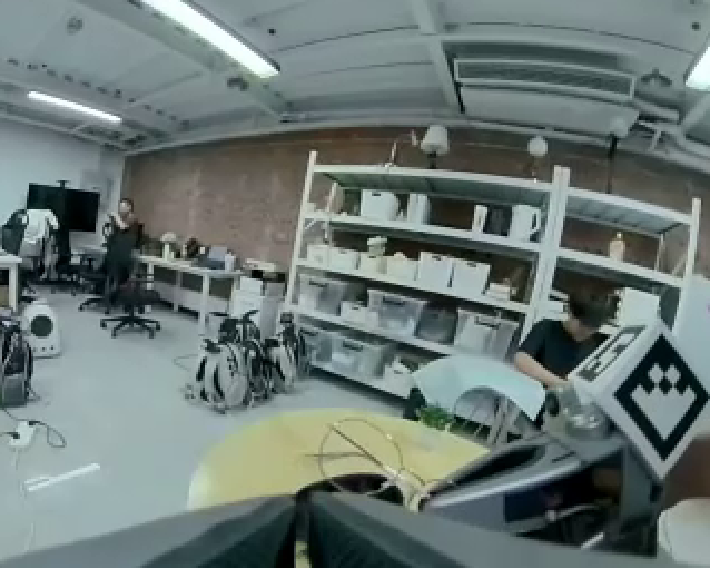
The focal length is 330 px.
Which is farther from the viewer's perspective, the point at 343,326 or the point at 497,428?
the point at 343,326

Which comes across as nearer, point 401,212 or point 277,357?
point 277,357

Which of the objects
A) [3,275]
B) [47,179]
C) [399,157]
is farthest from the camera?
[47,179]

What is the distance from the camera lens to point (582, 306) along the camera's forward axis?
1582mm

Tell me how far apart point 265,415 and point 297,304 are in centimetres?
118.7

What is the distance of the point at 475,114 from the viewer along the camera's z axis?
2794 mm

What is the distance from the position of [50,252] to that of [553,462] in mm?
4794

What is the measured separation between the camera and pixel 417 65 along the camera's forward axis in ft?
8.811

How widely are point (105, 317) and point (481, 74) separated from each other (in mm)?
4316

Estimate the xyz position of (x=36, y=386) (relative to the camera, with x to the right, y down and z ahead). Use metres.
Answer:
(-1.943, 0.582, 1.443)

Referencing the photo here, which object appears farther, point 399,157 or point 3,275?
point 399,157

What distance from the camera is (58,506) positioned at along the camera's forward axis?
0.775 metres

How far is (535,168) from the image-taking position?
265.9 cm

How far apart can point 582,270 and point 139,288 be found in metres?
4.018

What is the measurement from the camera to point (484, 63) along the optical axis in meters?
2.219

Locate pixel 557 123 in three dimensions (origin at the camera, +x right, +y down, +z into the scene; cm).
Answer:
(166.7, -132.6, 253.7)

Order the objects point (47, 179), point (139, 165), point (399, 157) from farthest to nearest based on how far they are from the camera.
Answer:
point (139, 165), point (47, 179), point (399, 157)

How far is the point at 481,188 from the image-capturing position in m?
2.476

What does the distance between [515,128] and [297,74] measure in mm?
2061

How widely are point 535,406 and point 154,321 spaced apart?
353.7 centimetres

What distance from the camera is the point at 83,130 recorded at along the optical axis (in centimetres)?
392.2

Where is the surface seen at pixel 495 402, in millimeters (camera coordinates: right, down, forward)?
(1028, 819, 2282)

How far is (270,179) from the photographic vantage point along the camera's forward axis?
151.21 inches
